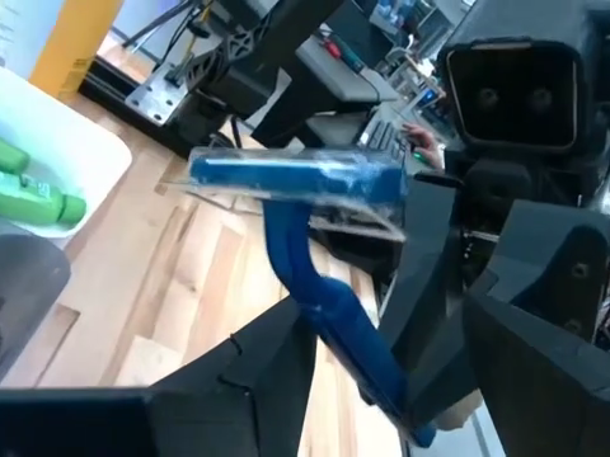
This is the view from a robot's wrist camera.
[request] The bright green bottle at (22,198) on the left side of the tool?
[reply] yes
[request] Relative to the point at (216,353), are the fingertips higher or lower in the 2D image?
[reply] higher
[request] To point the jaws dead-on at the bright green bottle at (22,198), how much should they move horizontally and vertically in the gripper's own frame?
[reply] 266 mm to the left, 27 mm down
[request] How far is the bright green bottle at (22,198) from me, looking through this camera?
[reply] 313 mm
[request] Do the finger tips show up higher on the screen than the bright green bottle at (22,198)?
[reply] no
